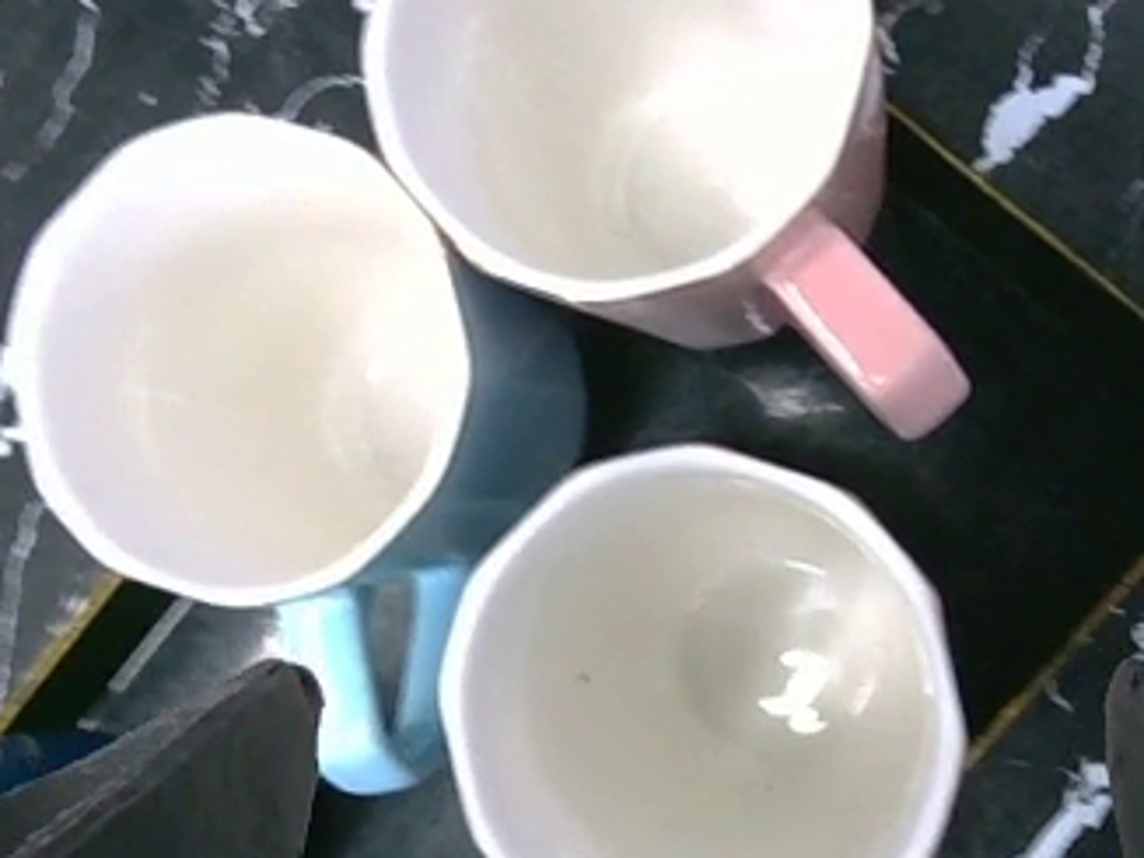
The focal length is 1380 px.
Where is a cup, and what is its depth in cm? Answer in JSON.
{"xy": [620, 47], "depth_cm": 28.3}
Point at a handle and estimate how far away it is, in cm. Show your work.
Pixel: (837, 299)
Edges: (789, 245), (947, 418)
Size in pixels = √((947 − 789)² + (418 − 245)²) = 234 px
Physical size ≈ 3.9 cm
Distance from the camera = focal length × physical size ÷ size in pixels = 1380 × 3.9 ÷ 234 = 23.0 cm
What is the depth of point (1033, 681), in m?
0.313
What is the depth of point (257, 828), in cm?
12.8
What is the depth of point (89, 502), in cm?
23.3
